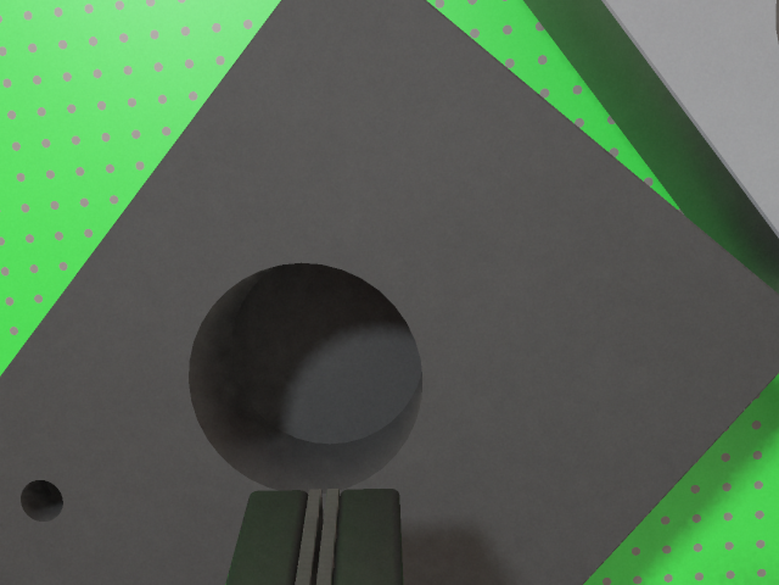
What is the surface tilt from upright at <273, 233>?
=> around 90 deg
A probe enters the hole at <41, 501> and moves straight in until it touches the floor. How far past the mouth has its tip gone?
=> around 1 cm
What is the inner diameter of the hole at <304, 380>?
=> around 5 cm
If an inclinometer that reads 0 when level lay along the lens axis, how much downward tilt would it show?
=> around 83 deg
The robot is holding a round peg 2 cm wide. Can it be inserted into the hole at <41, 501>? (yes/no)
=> no
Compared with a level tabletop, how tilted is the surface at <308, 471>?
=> around 90 deg
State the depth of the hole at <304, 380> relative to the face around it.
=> around 3 cm
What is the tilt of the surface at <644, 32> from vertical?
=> around 90 deg
